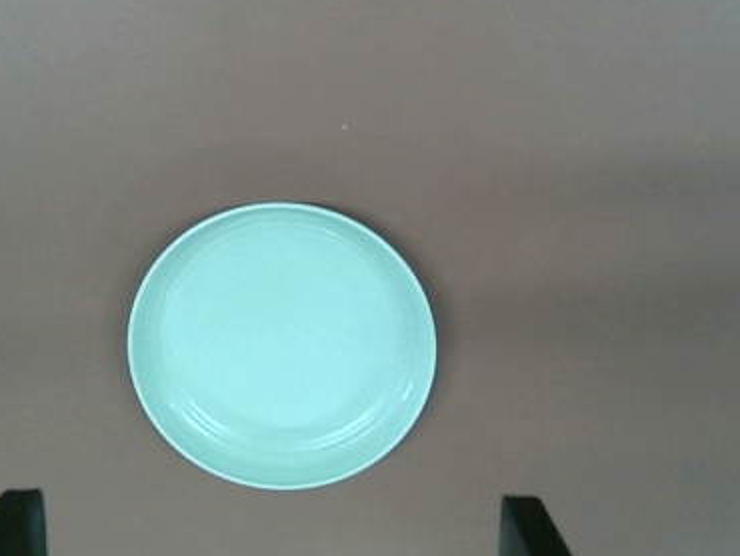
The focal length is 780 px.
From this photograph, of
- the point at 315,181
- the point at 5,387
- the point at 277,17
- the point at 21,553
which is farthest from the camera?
the point at 5,387

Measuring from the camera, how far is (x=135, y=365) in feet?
1.641

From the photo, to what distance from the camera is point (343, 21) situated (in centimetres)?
46.1

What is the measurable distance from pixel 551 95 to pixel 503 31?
0.050 m

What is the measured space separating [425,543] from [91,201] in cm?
33.6

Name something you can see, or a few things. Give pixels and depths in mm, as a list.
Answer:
- green plate (283, 345): 520 mm

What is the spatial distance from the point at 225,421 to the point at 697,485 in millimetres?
335

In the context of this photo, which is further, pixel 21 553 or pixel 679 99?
pixel 679 99

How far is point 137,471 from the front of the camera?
55.1 cm

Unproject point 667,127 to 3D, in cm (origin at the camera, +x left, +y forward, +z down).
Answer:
(-18.5, 48.7, -9.5)

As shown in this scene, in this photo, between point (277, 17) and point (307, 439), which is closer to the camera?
point (277, 17)

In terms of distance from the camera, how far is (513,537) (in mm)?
142

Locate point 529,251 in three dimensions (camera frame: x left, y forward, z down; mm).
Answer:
(-103, 509, -18)

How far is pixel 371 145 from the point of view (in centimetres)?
48.5

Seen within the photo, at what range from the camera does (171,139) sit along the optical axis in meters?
0.480

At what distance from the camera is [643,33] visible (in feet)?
1.539

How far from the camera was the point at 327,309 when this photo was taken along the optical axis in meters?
0.513

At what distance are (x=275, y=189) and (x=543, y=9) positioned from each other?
0.198 metres
